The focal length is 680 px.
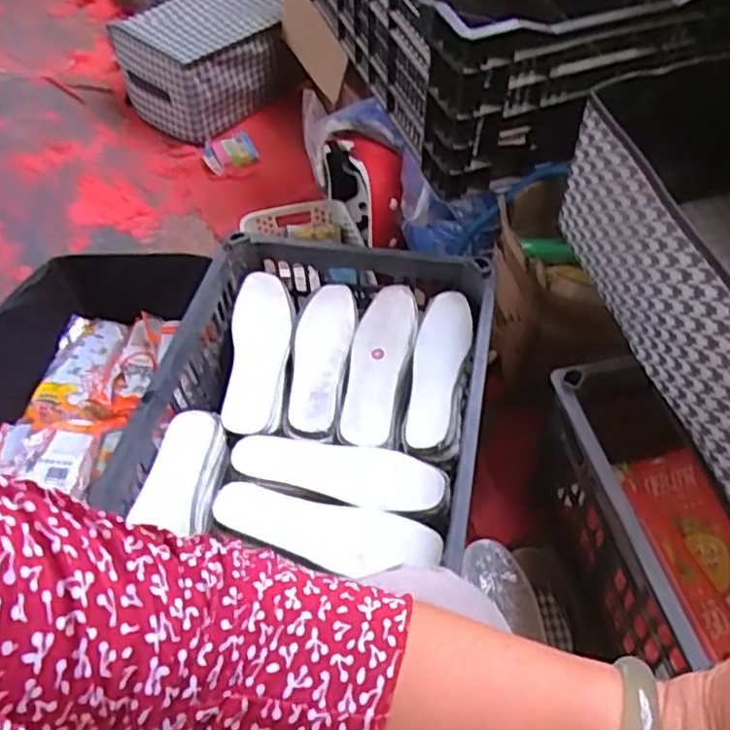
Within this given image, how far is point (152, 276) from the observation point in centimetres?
102.0

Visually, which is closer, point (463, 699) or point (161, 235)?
point (463, 699)

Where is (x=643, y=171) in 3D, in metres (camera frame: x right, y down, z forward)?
(0.254, -0.177, 0.615)

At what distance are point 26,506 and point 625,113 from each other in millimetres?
702

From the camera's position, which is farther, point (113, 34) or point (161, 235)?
point (113, 34)

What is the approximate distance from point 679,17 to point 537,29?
20.8cm

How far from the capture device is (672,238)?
58.1 centimetres

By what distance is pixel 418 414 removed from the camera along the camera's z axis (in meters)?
0.743

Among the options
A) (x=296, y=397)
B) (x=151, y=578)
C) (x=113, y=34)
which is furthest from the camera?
(x=113, y=34)

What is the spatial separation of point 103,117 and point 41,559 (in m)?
1.733

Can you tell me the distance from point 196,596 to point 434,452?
1.509 feet

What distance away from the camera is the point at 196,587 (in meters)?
0.278

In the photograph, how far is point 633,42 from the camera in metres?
0.799

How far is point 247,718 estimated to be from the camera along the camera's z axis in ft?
0.875

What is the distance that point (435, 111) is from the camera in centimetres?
82.3

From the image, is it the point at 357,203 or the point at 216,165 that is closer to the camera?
the point at 357,203

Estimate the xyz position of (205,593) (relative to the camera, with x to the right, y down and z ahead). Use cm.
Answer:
(-6.5, 9.4, 27.9)

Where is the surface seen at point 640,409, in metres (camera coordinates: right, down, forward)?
(0.307, 0.050, 0.749)

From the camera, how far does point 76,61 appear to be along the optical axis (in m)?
1.940

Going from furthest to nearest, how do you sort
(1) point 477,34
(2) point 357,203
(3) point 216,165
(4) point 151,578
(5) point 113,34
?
(5) point 113,34 > (3) point 216,165 > (2) point 357,203 > (1) point 477,34 > (4) point 151,578

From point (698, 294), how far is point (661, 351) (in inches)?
3.58

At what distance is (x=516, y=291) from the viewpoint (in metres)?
0.921

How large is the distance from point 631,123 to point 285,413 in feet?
1.623
